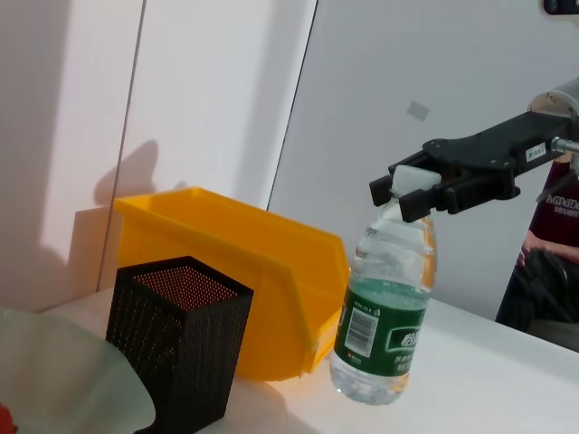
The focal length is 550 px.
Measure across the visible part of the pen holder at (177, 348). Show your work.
Actual size ≈ 9.6 cm
Edges: (106, 334), (237, 358)
Apparent size = √((237 − 106)² + (358 − 334)²) = 133 px
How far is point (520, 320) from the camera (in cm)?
185.1
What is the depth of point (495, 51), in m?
0.792
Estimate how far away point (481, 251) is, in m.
0.840
